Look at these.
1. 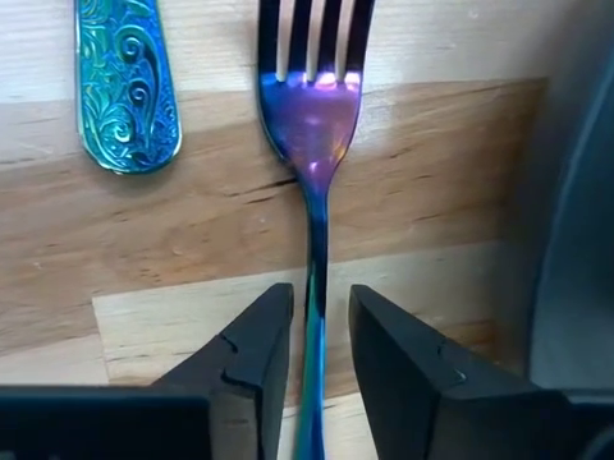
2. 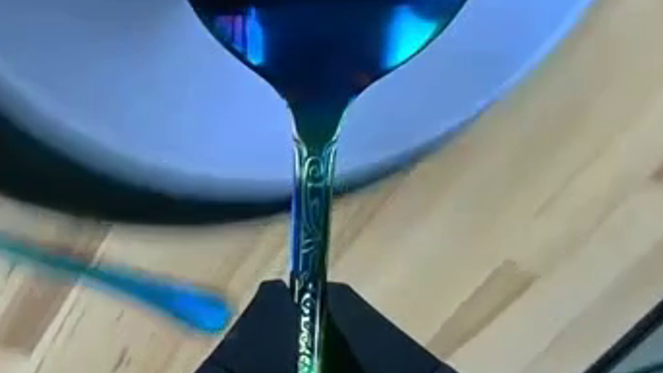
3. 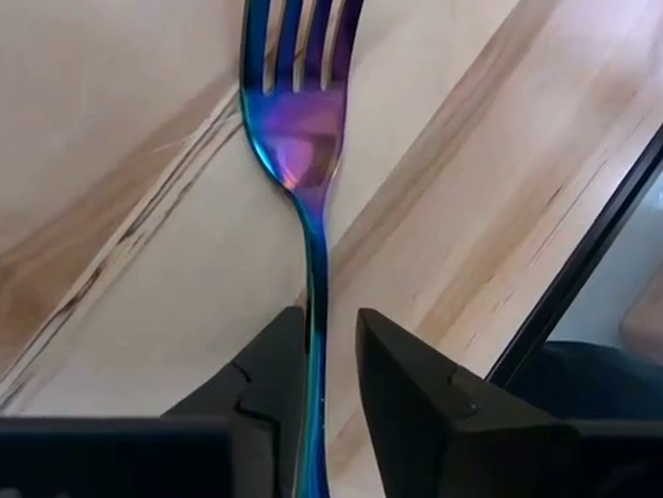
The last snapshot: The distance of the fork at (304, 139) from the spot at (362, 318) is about 4.0 centimeters.
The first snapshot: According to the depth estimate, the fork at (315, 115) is 9.1 centimeters from the camera.
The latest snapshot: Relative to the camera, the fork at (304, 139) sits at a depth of 9.4 centimeters.
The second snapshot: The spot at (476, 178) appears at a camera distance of 28.4 centimeters.
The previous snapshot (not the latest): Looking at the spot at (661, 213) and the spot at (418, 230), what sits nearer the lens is the spot at (418, 230).
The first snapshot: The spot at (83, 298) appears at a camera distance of 9.3 centimeters.
